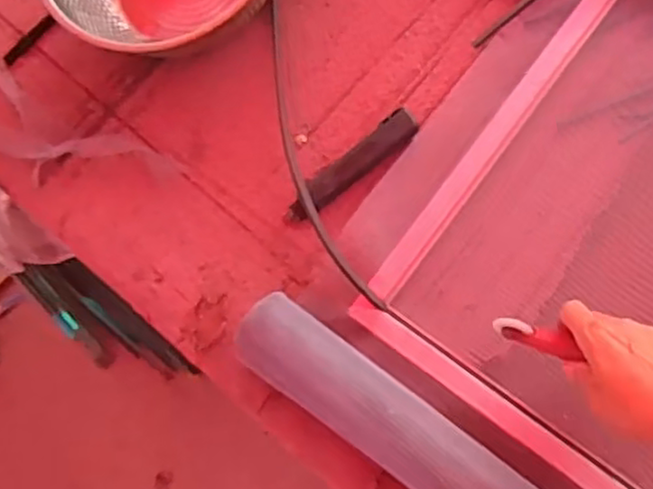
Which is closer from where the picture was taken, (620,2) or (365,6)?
(620,2)

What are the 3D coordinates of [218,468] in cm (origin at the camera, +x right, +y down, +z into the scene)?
(-19.3, 41.9, 136.9)

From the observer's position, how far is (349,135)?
0.71 metres

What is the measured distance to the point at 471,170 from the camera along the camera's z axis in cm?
65.2

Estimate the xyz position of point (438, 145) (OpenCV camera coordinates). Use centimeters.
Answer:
(11.1, -9.8, 66.7)

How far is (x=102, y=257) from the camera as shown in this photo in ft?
2.49

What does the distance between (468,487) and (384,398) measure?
0.10 metres

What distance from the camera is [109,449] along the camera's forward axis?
1.45 m

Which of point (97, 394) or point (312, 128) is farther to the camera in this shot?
point (97, 394)

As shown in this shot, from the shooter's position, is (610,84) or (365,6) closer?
(610,84)

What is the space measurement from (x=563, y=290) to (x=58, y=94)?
58.5 cm

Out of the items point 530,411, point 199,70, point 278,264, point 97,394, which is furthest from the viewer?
point 97,394

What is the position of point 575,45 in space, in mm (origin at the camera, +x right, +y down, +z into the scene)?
(247, -198, 646)

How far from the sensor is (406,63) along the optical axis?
0.71m

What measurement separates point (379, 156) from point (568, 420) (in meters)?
0.30

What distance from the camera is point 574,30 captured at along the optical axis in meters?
0.65

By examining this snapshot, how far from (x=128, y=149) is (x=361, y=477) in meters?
0.42

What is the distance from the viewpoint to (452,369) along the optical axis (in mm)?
620

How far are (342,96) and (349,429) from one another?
335mm

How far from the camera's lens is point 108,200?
2.513 ft

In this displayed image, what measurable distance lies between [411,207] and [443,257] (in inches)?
2.30

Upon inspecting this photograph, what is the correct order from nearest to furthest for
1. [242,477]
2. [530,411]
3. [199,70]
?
[530,411] → [199,70] → [242,477]

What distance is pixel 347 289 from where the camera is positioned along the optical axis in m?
0.66
